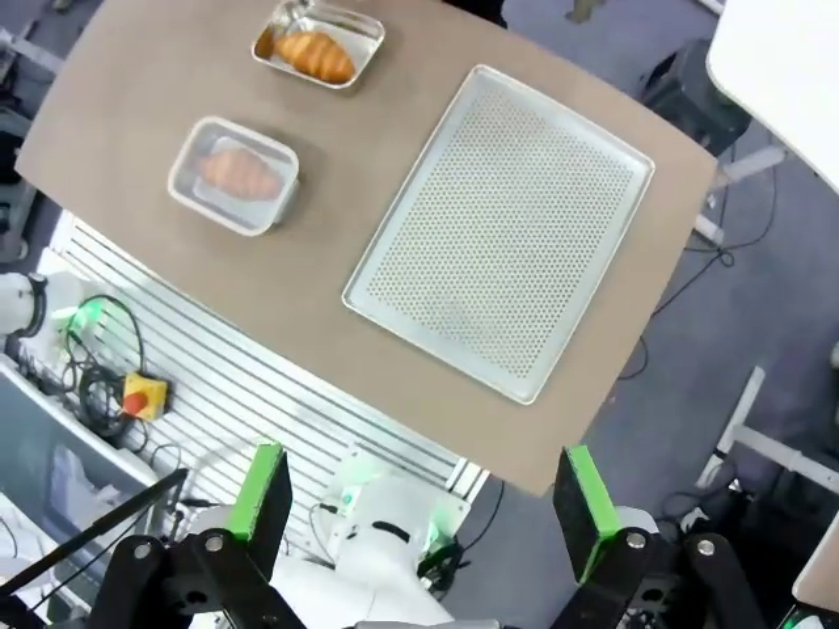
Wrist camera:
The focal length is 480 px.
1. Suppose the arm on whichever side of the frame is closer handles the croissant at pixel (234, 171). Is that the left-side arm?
yes
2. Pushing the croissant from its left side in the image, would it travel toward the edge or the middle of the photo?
the middle
